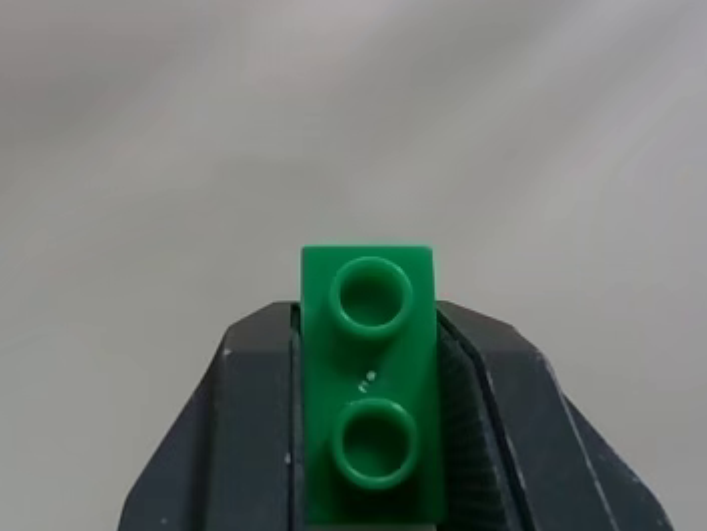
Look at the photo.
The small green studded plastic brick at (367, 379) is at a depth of 8.8 centimetres.
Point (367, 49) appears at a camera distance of 12.3 centimetres.
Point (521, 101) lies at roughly 12.0 centimetres from the camera.
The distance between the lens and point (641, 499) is 6.5 centimetres.
